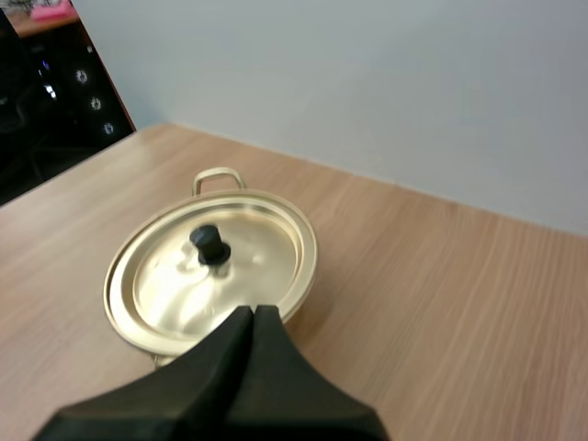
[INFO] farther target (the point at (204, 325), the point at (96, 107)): point at (96, 107)
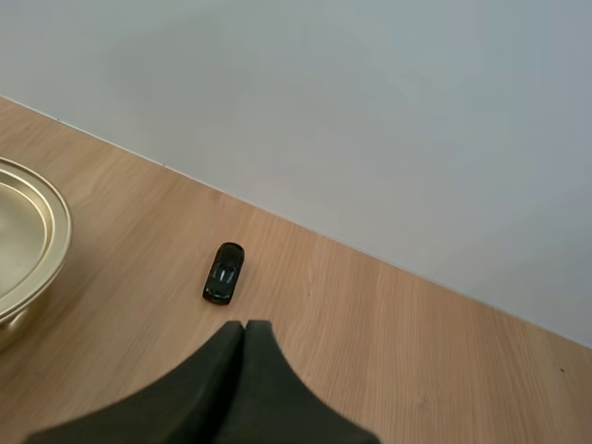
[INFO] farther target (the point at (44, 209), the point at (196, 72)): point at (196, 72)
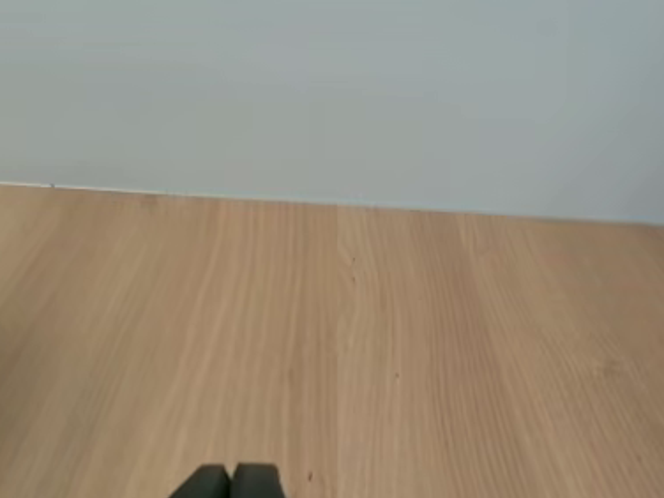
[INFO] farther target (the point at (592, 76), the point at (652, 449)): point at (592, 76)
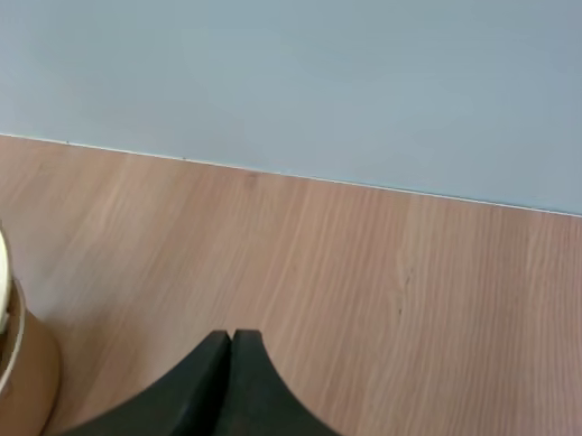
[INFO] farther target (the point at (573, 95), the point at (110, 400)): point at (110, 400)
